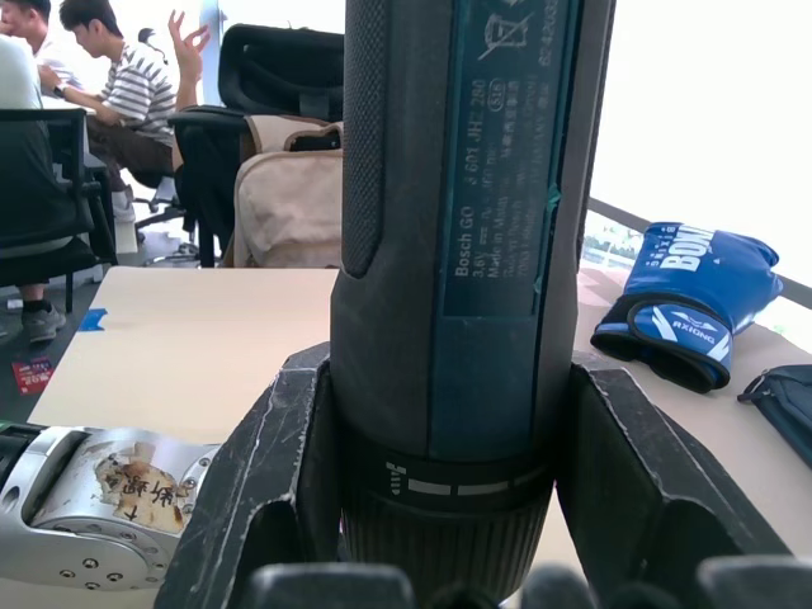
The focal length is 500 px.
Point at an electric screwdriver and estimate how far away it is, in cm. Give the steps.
Pixel: (454, 310)
Edge pixels: (334, 292), (575, 304)
Apparent span = √((575 − 334)² + (304 − 292)²) = 241 px
True span ≈ 3.3 cm
Distance from the camera = focal length × true span ÷ apparent span = 500 × 3.3 ÷ 241 = 6.8 cm
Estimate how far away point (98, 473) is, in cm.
19.6
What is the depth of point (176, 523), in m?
0.193
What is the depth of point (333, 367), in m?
0.076
